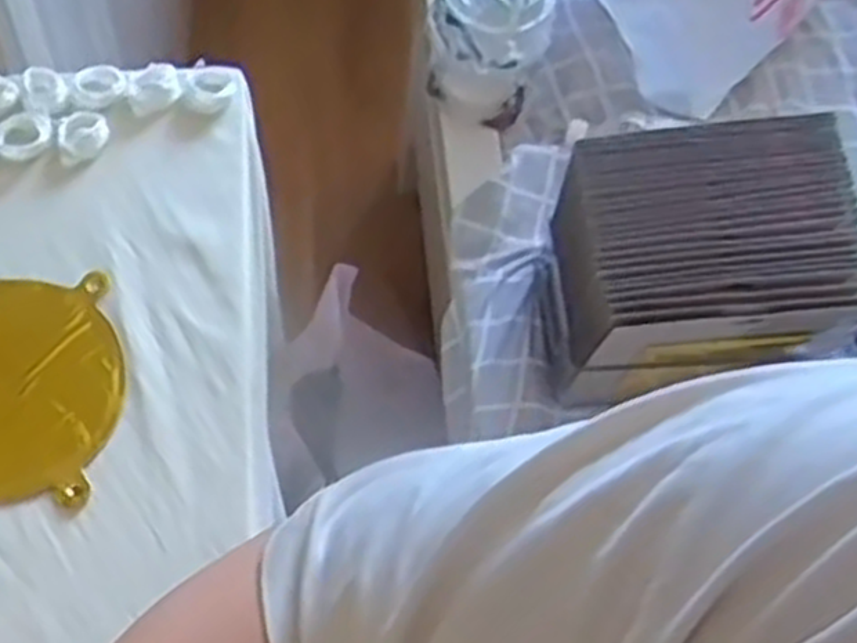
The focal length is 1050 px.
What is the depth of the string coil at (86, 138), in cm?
56.5
